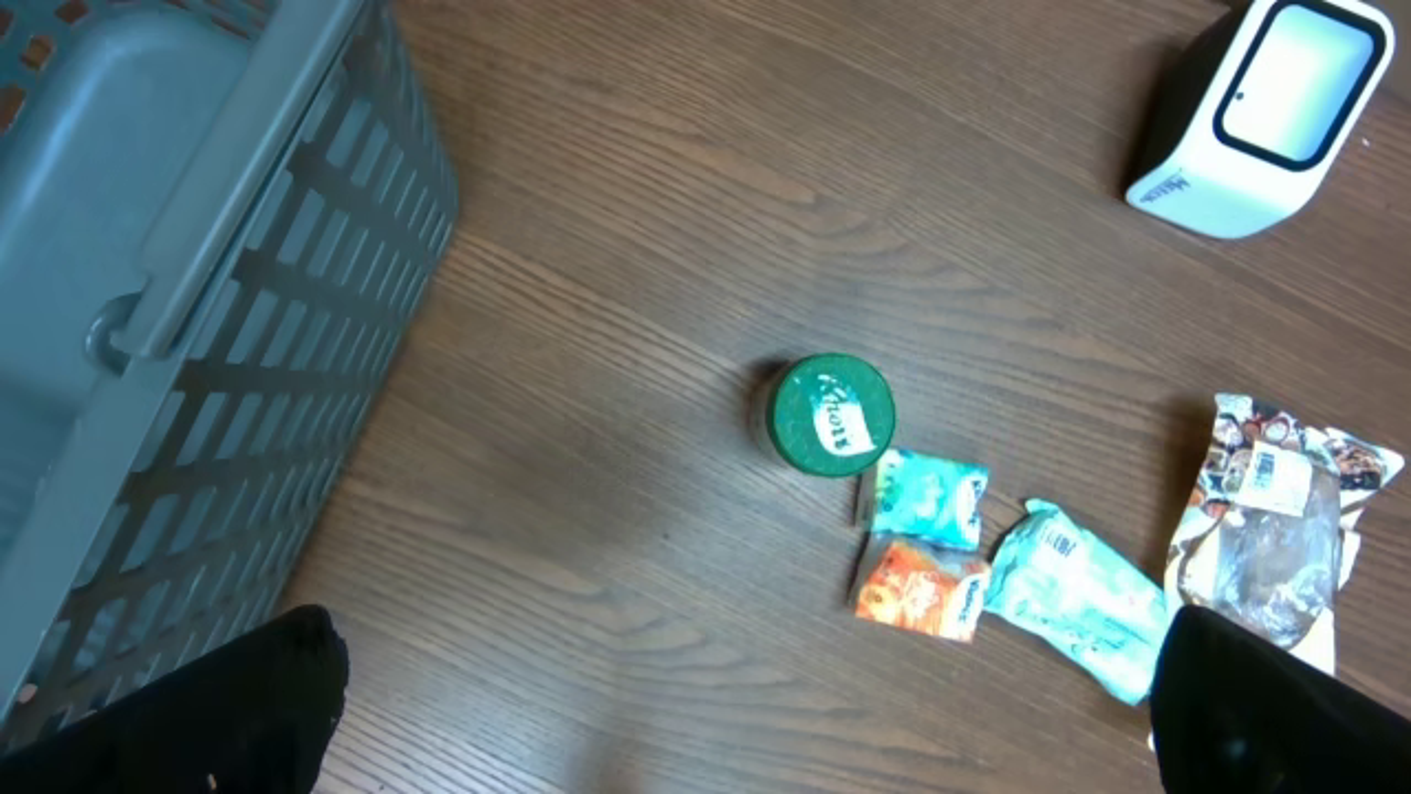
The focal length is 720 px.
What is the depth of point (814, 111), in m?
0.47
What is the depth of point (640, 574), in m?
0.45
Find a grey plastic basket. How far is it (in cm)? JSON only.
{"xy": [228, 179], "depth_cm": 16.4}
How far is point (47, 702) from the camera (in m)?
0.20
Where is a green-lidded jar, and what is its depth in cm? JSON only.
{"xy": [825, 409], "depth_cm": 37.0}
